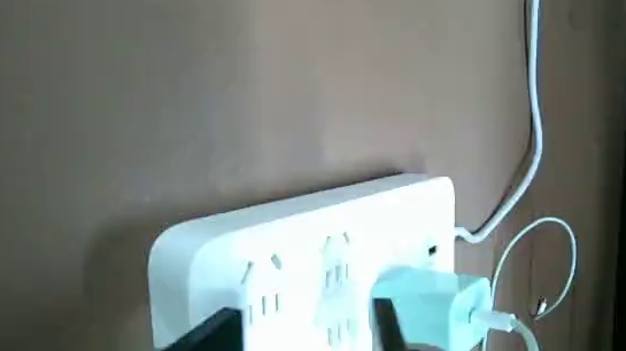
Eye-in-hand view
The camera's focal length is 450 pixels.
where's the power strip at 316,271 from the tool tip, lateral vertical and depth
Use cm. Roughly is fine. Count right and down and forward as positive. [+0, -1, +3]
